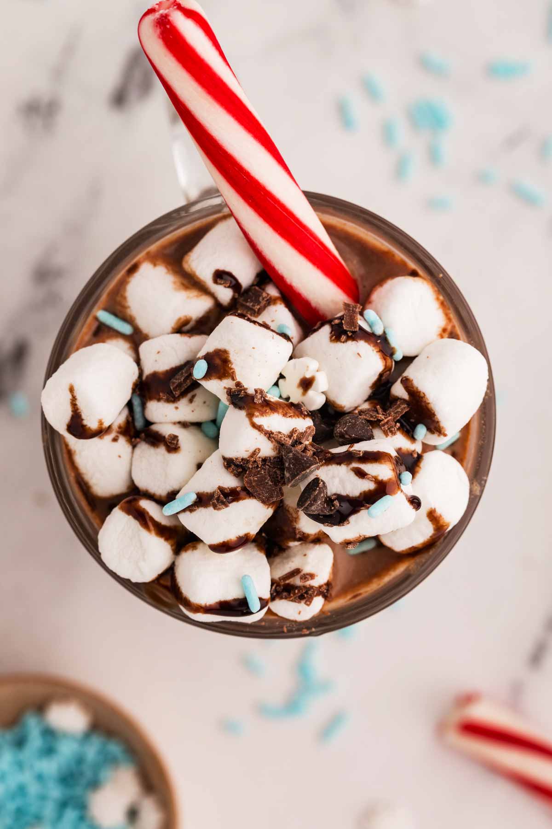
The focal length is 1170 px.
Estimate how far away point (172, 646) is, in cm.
27.0
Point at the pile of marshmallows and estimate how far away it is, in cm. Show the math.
Location: (264, 430)
Opposite edges: (69, 443), (473, 414)
Span in pixels = √((473 - 69)² + (443 - 414)²) = 405 px
Physical span ≈ 6.9 cm
Distance from the camera = focal length × physical span / span in pixels = 1170 × 6.9 / 405 = 19.9 cm
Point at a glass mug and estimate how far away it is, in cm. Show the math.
Location: (403, 568)
Opposite edges: (105, 263), (433, 568)
Span in pixels = √((433 - 105)² + (568 - 263)²) = 448 px
Physical span ≈ 8.4 cm
Distance from the camera = focal length × physical span / span in pixels = 1170 × 8.4 / 448 = 21.9 cm
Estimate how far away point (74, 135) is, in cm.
26.0
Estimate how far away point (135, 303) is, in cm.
20.8
